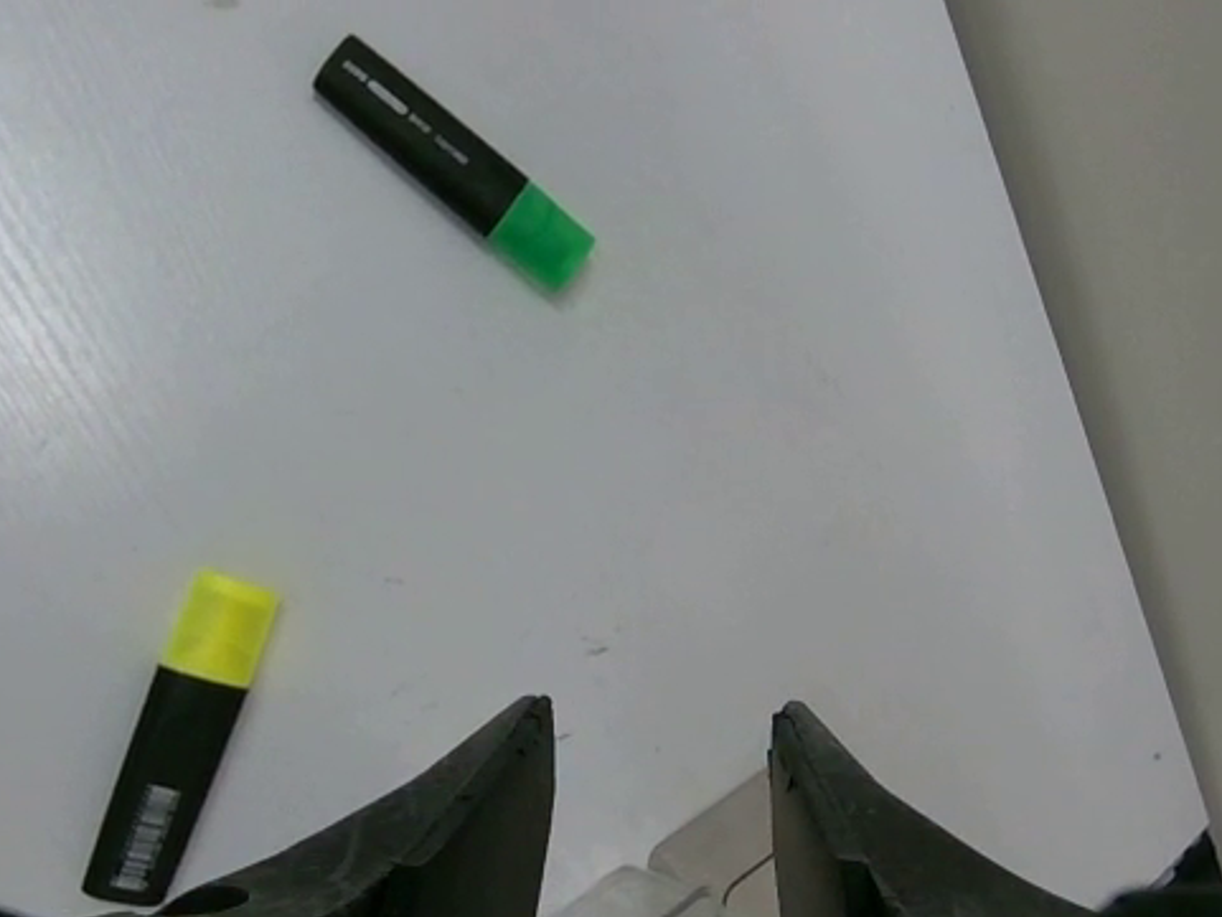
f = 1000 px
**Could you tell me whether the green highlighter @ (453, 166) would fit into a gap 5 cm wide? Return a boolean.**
True

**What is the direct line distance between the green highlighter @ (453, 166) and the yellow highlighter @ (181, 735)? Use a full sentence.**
The estimated distance from the yellow highlighter @ (181, 735) to the green highlighter @ (453, 166) is 20.8 cm.

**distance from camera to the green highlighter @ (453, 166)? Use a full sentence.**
The camera sees the green highlighter @ (453, 166) at a depth of 34.2 cm.

